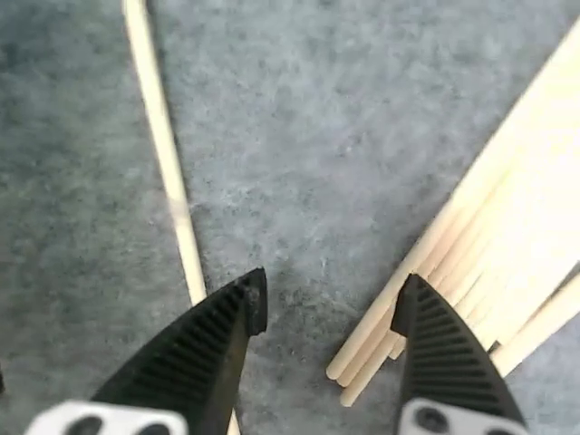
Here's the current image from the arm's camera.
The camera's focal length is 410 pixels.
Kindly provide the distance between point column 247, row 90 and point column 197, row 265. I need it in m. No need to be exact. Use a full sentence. The segment joining point column 247, row 90 and point column 197, row 265 has a length of 0.06 m.
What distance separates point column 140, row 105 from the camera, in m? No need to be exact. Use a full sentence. Point column 140, row 105 is at a depth of 0.13 m.
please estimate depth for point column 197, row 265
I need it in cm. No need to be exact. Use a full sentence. Point column 197, row 265 has a depth from the camera of 15 cm.
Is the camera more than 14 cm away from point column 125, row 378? Nope.
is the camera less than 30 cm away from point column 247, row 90 Yep.
